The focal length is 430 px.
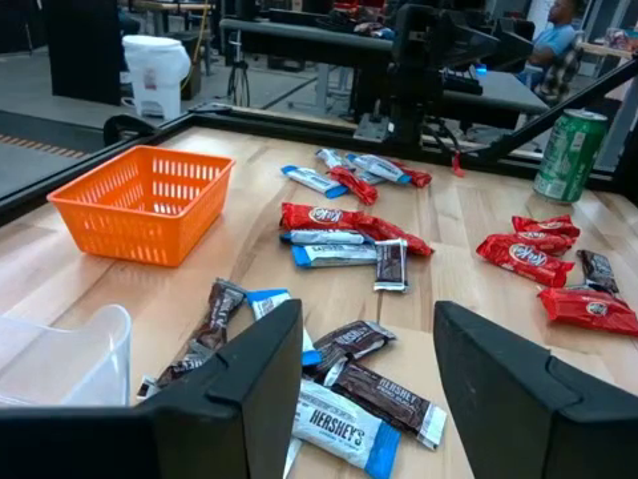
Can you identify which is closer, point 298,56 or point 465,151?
point 465,151

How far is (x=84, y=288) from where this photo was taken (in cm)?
34.6

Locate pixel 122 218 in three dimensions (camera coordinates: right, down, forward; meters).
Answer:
(-0.157, -0.017, 0.348)

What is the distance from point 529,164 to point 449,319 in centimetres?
69.8

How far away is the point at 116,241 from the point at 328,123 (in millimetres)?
515

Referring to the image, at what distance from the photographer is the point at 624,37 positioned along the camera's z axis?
2.64 meters

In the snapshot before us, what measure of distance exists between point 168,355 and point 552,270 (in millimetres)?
353

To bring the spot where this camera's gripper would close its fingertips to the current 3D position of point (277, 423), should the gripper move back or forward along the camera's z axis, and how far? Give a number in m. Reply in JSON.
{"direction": "back", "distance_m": 0.033}

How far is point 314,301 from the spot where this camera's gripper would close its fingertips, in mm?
251

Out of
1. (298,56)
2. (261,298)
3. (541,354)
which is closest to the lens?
(541,354)

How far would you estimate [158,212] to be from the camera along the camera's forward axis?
1.573 feet

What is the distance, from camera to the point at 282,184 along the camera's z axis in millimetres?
571

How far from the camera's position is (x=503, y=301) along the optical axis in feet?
1.25

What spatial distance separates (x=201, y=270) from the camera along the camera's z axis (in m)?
0.38

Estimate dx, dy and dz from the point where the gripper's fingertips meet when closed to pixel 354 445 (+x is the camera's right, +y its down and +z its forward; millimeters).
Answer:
(6, 92, 125)

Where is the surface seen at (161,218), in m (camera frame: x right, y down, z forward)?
(-0.124, -0.016, 0.343)

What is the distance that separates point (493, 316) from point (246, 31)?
3.169 feet

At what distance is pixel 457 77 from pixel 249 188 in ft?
2.20

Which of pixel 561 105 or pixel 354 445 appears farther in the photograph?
pixel 561 105

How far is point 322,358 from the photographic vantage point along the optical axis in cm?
28.7

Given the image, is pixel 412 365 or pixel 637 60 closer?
pixel 412 365

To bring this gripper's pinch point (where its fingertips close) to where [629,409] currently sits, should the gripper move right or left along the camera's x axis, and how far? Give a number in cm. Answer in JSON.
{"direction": "right", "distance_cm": 2.8}

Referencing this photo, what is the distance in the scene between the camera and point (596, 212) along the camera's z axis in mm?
598

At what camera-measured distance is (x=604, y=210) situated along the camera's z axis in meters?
0.61

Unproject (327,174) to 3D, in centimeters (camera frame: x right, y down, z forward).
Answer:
(1.3, -9.1, 61.1)

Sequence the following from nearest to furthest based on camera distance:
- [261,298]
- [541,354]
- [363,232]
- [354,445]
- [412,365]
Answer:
[541,354] < [354,445] < [412,365] < [261,298] < [363,232]

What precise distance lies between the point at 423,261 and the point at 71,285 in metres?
0.32
